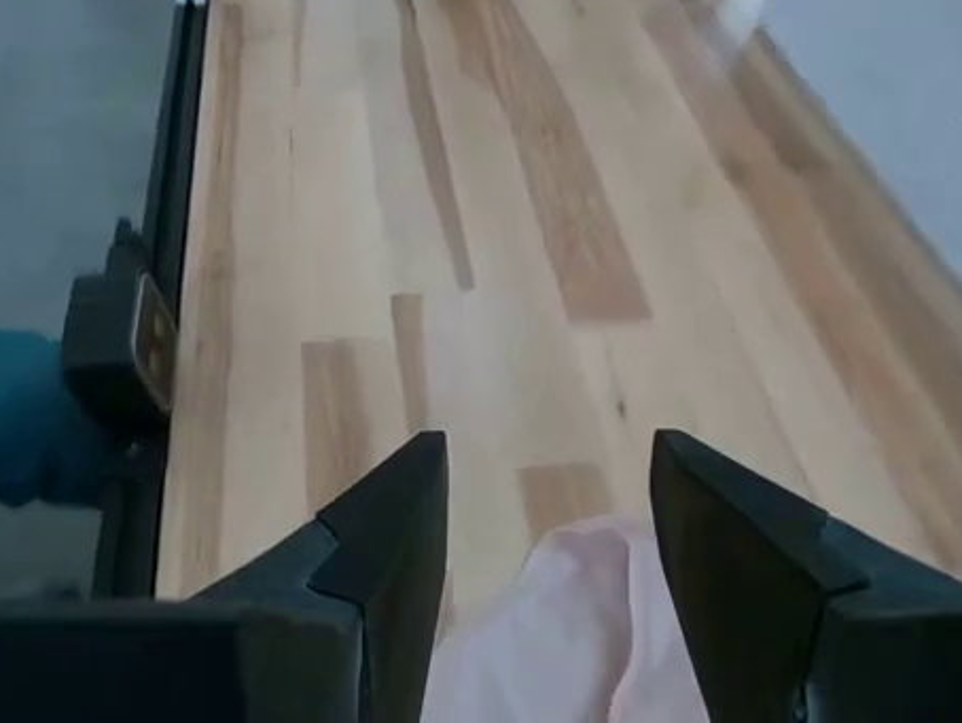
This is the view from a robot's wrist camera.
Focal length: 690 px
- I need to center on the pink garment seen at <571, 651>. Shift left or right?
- right
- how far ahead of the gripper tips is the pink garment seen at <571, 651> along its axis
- about 10 cm
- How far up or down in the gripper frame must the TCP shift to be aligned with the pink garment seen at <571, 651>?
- 14 cm down
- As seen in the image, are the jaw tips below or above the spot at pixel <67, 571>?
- above
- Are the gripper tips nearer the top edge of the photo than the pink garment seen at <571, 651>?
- yes
